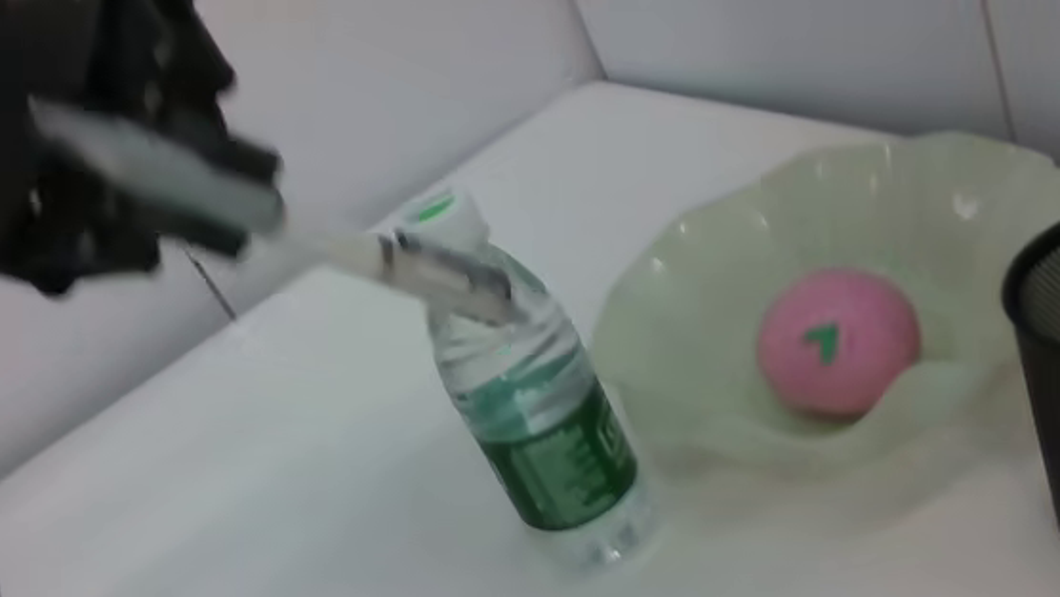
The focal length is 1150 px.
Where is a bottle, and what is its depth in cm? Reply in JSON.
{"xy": [523, 388], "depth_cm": 46.5}
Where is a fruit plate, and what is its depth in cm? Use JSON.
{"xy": [935, 212], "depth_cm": 55.9}
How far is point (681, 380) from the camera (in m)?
0.565
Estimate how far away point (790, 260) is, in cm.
59.5
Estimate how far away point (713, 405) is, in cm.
55.7
